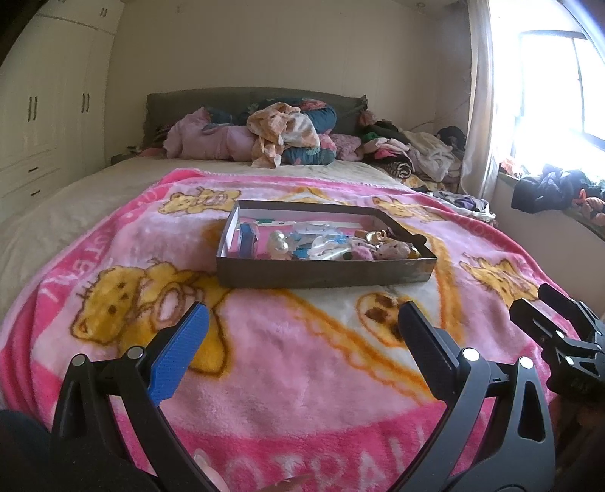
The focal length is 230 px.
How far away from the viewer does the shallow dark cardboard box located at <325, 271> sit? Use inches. ~10.6 in
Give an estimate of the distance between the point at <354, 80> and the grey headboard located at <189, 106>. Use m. ~1.639 m
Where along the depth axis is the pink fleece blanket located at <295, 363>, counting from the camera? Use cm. ~18.1 cm
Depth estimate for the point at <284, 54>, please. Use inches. ~69.4 in
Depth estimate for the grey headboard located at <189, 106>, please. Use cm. ~171.4 cm
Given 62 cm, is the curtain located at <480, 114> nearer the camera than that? no
